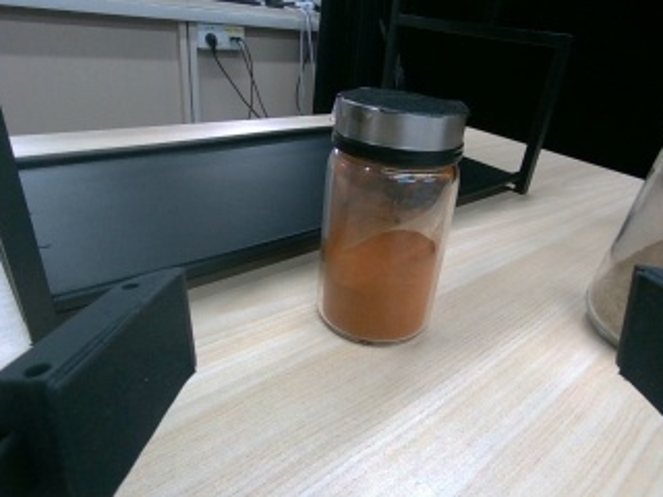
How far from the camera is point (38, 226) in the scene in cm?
26.2

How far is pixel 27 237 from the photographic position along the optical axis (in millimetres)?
163

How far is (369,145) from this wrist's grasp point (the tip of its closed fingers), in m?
0.068

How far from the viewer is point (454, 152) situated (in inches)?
6.58

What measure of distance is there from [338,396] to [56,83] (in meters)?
1.589

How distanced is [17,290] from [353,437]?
13.0cm

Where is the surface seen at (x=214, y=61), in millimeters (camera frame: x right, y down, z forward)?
(-410, -663, 1627)

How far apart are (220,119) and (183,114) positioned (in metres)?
0.133

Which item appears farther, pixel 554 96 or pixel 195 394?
pixel 554 96

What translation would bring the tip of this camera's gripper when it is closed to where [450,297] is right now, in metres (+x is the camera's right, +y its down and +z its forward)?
(0.045, 0.018, 0.125)

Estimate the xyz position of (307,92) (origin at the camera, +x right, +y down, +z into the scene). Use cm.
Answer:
(-9.4, -63.9, 185.2)

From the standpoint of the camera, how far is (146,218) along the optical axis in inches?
11.18

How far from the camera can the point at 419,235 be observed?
17.5 centimetres

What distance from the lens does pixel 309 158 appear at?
0.415 m

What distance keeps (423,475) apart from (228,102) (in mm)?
1746

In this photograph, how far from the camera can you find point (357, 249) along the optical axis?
18.0 centimetres

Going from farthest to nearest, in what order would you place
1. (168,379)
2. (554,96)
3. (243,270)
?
(554,96)
(243,270)
(168,379)

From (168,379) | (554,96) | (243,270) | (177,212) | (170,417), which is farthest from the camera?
(554,96)

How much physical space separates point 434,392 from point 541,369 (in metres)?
0.054

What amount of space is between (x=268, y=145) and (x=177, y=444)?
1.093 feet

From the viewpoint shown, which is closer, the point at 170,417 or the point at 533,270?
the point at 170,417

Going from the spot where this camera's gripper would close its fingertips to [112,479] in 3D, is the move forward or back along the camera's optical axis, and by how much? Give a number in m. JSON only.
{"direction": "back", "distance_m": 0.043}

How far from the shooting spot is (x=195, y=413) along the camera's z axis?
16.0 centimetres

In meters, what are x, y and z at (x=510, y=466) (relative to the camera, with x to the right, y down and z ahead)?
(0.061, 0.074, 0.147)

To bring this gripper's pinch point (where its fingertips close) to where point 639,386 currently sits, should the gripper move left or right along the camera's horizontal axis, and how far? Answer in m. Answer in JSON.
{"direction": "right", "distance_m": 0.042}

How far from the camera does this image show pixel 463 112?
16.3 centimetres

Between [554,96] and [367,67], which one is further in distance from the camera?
[367,67]
